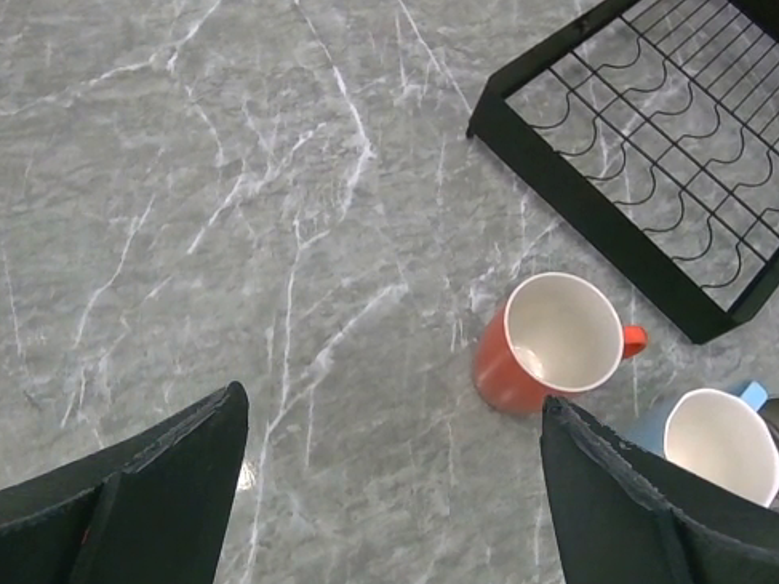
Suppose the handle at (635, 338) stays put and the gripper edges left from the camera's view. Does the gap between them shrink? no
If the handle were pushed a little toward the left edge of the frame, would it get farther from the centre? no
